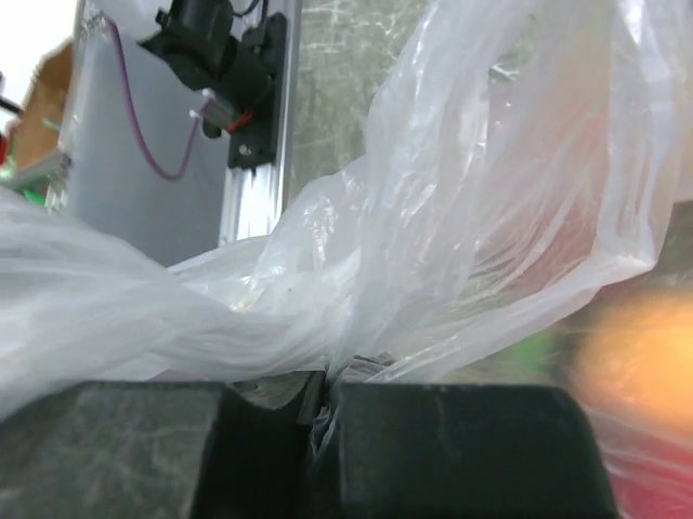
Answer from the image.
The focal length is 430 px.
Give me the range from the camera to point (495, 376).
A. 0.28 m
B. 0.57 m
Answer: A.
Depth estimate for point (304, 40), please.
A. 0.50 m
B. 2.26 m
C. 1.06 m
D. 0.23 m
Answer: A.
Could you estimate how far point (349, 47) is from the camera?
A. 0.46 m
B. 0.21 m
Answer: A.
